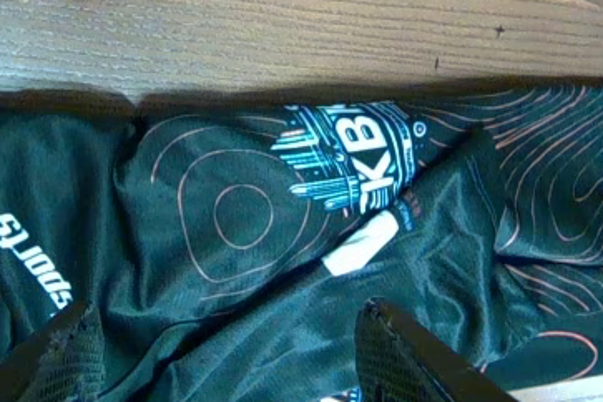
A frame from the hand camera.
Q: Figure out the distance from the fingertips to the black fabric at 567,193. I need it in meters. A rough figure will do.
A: 0.27
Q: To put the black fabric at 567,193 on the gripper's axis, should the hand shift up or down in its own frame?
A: down
